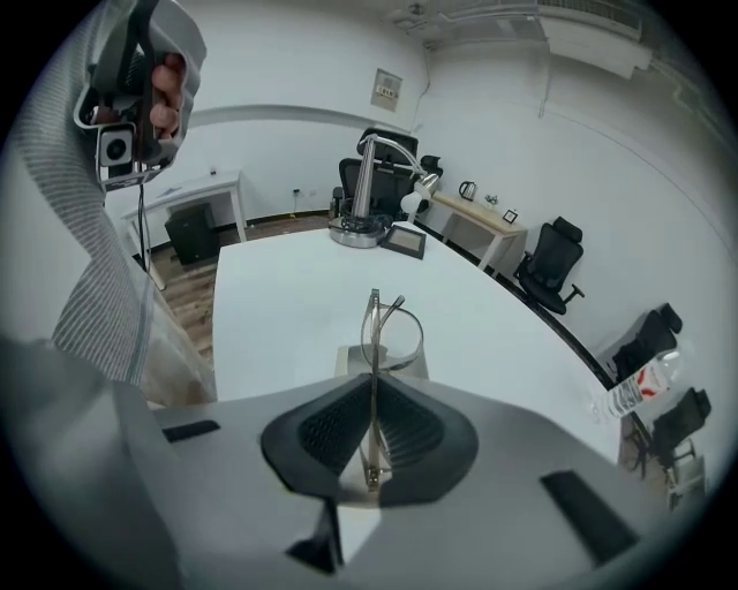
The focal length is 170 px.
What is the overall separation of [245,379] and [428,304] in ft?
1.020

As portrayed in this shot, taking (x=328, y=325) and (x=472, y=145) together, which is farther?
(x=472, y=145)

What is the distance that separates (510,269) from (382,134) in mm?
2127

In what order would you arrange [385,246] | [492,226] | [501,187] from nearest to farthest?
1. [385,246]
2. [492,226]
3. [501,187]

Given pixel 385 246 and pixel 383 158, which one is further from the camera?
pixel 383 158

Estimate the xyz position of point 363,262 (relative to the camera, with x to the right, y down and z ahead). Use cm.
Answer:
(-2.0, -6.4, 39.1)

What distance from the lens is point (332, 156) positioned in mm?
2042

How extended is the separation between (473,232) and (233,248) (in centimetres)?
264.3

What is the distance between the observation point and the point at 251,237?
1.821 metres

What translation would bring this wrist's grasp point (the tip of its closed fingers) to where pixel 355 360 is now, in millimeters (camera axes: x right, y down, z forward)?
(-13, 33, 96)

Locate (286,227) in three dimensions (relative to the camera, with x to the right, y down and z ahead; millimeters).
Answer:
(-1159, -847, 2123)

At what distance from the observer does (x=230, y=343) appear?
193 millimetres

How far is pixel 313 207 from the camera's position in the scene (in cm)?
244.4

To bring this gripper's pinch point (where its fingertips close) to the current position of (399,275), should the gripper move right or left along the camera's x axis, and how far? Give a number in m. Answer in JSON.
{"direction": "right", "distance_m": 0.066}

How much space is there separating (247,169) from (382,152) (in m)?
1.868

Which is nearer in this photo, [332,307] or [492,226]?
[332,307]

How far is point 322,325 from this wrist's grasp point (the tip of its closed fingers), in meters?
0.157

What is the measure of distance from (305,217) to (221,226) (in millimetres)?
1193

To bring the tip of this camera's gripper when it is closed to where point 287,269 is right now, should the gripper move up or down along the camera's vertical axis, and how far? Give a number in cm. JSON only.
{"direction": "up", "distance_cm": 9.6}

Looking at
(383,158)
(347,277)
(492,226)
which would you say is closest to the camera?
(347,277)

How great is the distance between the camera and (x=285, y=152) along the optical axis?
1688mm

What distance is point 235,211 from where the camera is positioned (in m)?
1.118

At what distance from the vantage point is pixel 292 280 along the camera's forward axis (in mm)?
308

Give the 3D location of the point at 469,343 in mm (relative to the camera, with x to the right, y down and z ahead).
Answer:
(163, 90, 261)

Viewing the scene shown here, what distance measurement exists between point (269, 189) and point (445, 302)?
2550mm

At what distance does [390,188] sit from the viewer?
103.0 centimetres

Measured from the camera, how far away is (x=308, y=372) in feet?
0.631
